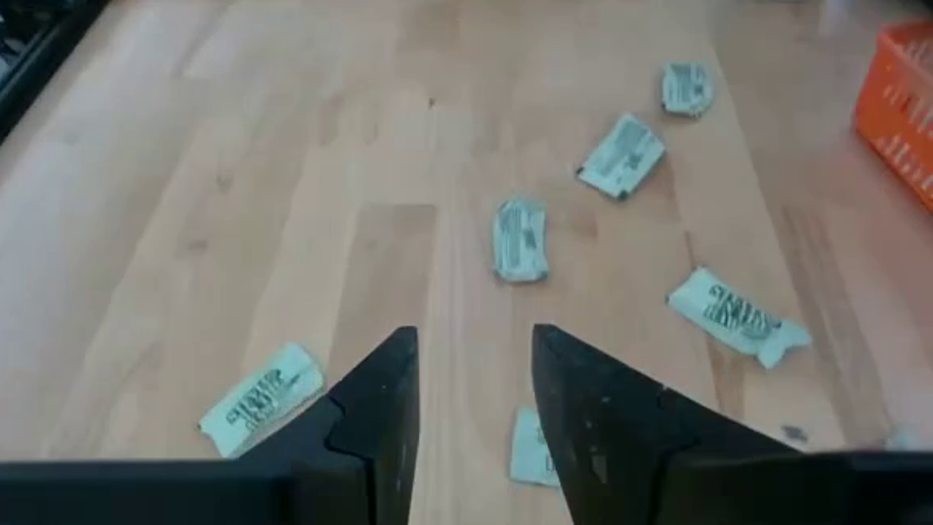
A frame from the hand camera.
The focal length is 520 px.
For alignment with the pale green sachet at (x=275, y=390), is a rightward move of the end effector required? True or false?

False.

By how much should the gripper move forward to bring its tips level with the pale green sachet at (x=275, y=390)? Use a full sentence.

In the pointing direction, the distance still to close between the jaws and the pale green sachet at (x=275, y=390) is 12.6 centimeters.

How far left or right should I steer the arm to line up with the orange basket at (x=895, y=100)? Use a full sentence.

To line the gripper up with the orange basket at (x=895, y=100), it needs to move 24.5 centimeters to the right.

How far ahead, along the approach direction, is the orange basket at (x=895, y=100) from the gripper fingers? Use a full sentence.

Along the tool axis, the orange basket at (x=895, y=100) sits beyond the tool tip by 19.5 centimeters.

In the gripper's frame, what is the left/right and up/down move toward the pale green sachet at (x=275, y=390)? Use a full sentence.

The in-plane displacement from the gripper axis to the pale green sachet at (x=275, y=390) amounts to 8.5 centimeters to the left and 10.1 centimeters down.

